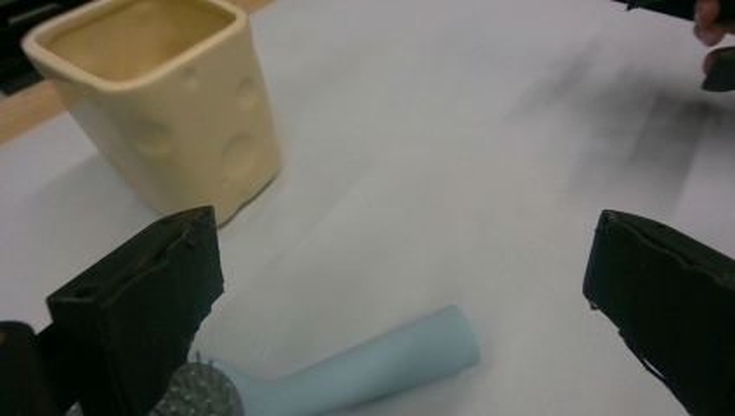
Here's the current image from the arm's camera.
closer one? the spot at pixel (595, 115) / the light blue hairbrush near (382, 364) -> the light blue hairbrush near (382, 364)
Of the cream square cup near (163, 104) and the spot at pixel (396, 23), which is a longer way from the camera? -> the spot at pixel (396, 23)
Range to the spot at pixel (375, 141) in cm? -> 29.3 cm
